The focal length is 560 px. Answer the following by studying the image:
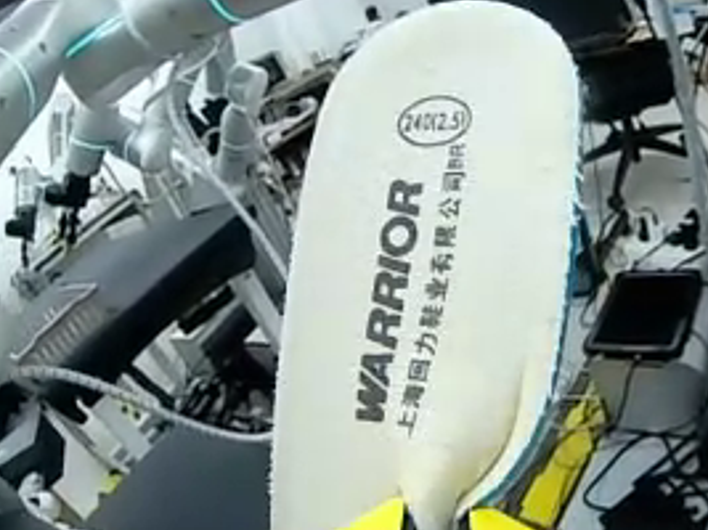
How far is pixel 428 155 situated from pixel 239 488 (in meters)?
0.415

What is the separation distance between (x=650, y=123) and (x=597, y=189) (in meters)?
0.452

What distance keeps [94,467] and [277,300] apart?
0.982 m

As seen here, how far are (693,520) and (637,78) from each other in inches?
63.58

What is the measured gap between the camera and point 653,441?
3.233 ft

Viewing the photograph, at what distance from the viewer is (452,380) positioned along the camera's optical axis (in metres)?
0.116

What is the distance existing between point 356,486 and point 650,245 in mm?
1211

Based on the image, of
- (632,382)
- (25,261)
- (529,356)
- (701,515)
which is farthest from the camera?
(25,261)

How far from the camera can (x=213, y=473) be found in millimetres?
499

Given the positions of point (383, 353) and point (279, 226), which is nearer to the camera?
point (383, 353)

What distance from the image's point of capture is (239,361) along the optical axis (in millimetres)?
2005

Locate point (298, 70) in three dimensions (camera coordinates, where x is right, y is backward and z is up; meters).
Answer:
(-0.637, -5.741, 2.077)

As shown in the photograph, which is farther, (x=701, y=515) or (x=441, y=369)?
(x=701, y=515)

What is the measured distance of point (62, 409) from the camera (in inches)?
43.56

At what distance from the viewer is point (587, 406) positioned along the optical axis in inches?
49.63

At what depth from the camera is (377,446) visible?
120 mm

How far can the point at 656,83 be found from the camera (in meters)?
1.785

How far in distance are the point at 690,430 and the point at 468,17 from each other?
1.078 metres

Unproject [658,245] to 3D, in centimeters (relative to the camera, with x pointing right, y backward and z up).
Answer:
(66.9, -111.0, 5.2)

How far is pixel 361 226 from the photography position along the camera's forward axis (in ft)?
0.438

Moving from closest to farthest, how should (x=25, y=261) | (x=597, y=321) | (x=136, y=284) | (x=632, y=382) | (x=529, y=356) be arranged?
1. (x=529, y=356)
2. (x=632, y=382)
3. (x=597, y=321)
4. (x=136, y=284)
5. (x=25, y=261)

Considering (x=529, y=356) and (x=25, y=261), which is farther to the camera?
(x=25, y=261)

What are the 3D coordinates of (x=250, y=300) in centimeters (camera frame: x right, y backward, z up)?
(-28.2, -150.6, -9.4)
